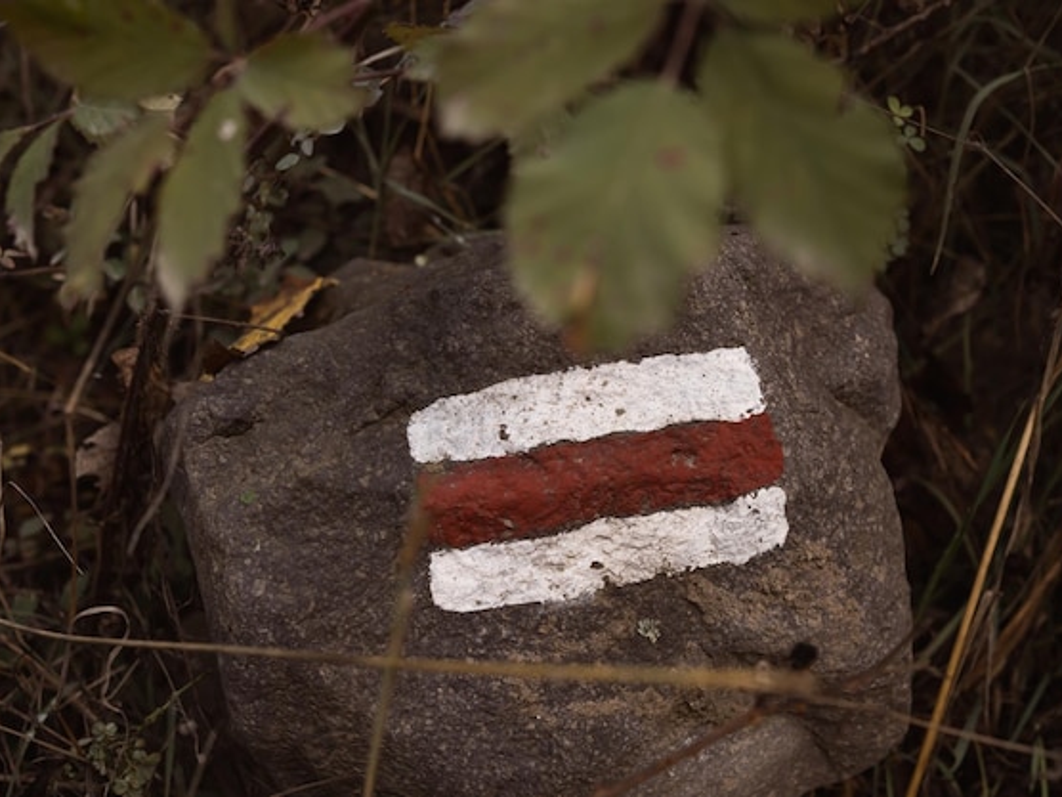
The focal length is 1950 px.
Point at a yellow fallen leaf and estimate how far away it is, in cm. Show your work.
Position in the image: (277, 314)
Edges: (233, 352), (325, 278)
Size in the image = sqrt((325 - 233)^2 + (352 - 278)^2) = 118 px
True size ≈ 5.3 cm
Depth = focal length * true size / size in the image = 1950 * 5.3 / 118 = 87.6 cm
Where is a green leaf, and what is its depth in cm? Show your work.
Position in the image: (617, 215)
Edges: (568, 331), (675, 90)
Size in the image = sqrt((675 - 568)^2 + (331 - 90)^2) = 264 px
True size ≈ 7.0 cm
Depth = focal length * true size / size in the image = 1950 * 7.0 / 264 = 51.7 cm
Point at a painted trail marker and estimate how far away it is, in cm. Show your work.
Position in the image: (596, 478)
Edges: (424, 509), (780, 444)
Size in the image = sqrt((780 - 424)^2 + (509 - 444)^2) = 362 px
True size ≈ 13.8 cm
Depth = focal length * true size / size in the image = 1950 * 13.8 / 362 = 74.3 cm
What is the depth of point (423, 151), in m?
0.990
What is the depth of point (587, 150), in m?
0.523
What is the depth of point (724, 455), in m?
0.742
